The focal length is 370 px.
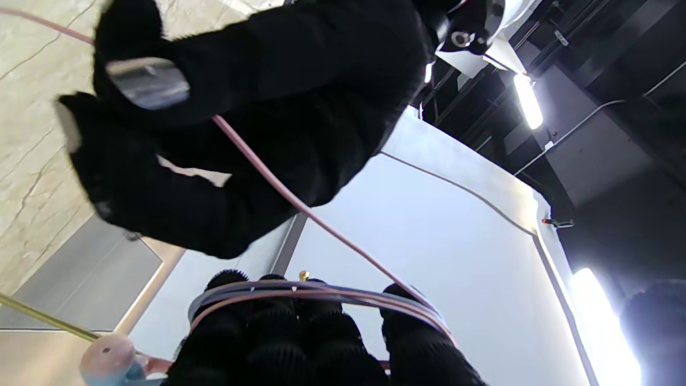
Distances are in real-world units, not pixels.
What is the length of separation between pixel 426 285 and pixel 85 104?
88.2 cm

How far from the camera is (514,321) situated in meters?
0.97

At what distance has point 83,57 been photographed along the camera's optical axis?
318 mm

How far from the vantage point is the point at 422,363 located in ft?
0.30

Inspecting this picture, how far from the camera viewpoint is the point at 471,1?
0.16 metres

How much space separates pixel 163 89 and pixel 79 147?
0.03 metres

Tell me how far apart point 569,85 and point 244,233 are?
4361 millimetres

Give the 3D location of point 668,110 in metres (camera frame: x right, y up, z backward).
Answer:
(2.744, 0.693, -3.023)

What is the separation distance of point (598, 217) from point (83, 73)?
10.909ft

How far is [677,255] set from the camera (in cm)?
221.2

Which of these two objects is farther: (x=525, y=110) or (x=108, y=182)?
(x=525, y=110)

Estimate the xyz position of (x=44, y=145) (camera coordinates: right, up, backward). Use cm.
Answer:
(-27.9, 4.4, -33.5)

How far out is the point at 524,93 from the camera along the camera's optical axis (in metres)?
3.68

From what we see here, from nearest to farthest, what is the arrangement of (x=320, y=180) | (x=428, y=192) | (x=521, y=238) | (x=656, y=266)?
(x=320, y=180)
(x=428, y=192)
(x=521, y=238)
(x=656, y=266)

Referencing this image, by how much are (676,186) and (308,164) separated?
3119mm

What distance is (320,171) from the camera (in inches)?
4.93

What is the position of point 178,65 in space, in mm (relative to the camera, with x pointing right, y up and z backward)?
(-41, 32, -90)

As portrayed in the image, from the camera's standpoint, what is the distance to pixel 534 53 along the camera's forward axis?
4.45m

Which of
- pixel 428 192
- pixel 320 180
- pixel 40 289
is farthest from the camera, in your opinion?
pixel 428 192

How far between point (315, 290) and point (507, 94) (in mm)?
4911

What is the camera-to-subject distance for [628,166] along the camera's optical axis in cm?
274.3

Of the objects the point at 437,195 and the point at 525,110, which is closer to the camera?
the point at 437,195
